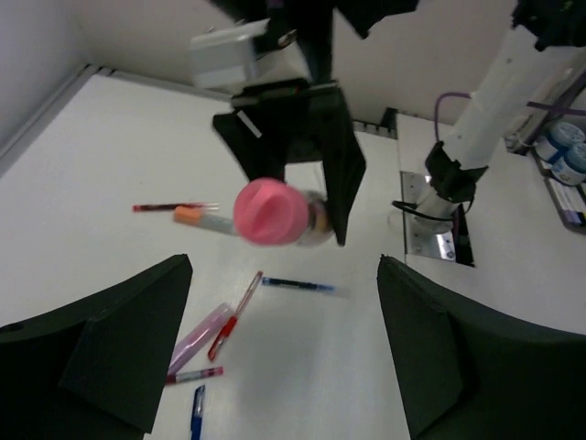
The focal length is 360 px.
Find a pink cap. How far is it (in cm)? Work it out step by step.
Location: (271, 211)
Edges: (233, 211), (308, 211)
Span in the image = 308 - 233 = 75 px
True span ≈ 4.7 cm
Depth = focal length × true span / span in the image = 360 × 4.7 / 75 = 22.6 cm
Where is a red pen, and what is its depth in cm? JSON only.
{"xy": [229, 327], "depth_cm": 50.1}
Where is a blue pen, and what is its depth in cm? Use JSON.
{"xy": [200, 393], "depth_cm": 44.8}
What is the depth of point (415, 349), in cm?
10.4
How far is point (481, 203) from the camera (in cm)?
73.5
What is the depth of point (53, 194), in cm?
59.1
